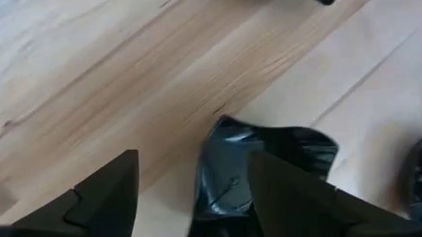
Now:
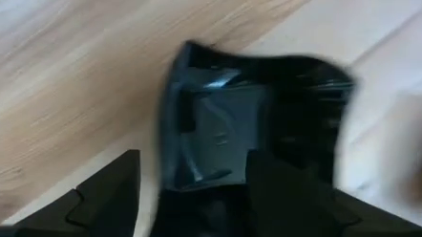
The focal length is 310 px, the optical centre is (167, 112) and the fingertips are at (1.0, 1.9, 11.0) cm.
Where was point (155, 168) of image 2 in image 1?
[190, 206]
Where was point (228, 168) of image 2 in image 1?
[239, 204]
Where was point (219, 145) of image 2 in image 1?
[233, 185]
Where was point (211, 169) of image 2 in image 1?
[226, 204]
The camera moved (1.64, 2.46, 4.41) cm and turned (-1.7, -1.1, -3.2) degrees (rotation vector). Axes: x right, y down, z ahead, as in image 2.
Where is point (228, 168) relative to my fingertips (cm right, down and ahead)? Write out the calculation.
Match in image 1: (239, 204)
Lens distortion: small
Corrected for the turn = (239, 204) rotated by (1.7, 1.1, 3.2) degrees = (240, 198)
Shift in y = 198 - 168 = 30 px
Pixels from centre = 198 - 112 = 86 px
Depth = (focal length * move down - pixels from centre * move ahead) / shift = (310 * 2.46 - 86 * 4.41) / 30 = (762.6 - 379.26) / 30 = 383.34 / 30 = 12.8 cm
Right of the camera = (x - centre x) * depth / focal length = (228 - 167) * 12.8 / 310 = 2.5 cm
Down from the camera = (y - centre y) * depth / focal length = (168 - 112) * 12.8 / 310 = 2.3 cm
From the fingertips = (right, down, depth) - fingertips = (2.5, 2.3, 12.8) - (1.0, 1.9, 11.0) = (1.5, 0.4, 1.8) cm
Would the fingertips close on that exact spot? no
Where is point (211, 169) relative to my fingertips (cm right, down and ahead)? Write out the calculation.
Match in image 1: (226, 204)
Lens distortion: small
Corrected for the turn = (226, 204) rotated by (1.7, 1.1, 3.2) degrees = (227, 198)
Shift in y = 198 - 169 = 29 px
Pixels from centre = 198 - 112 = 86 px
Depth = (focal length * move down - pixels from centre * move ahead) / shift = (310 * 2.46 - 86 * 4.41) / 29 = (762.6 - 379.26) / 29 = 383.34 / 29 = 13.2 cm
Right of the camera = (x - centre x) * depth / focal length = (211 - 167) * 13.2 / 310 = 1.9 cm
Down from the camera = (y - centre y) * depth / focal length = (169 - 112) * 13.2 / 310 = 2.4 cm
From the fingertips = (right, down, depth) - fingertips = (1.9, 2.4, 13.2) - (1.0, 1.9, 11.0) = (0.9, 0.5, 2.2) cm
Would the fingertips close on that exact spot? no
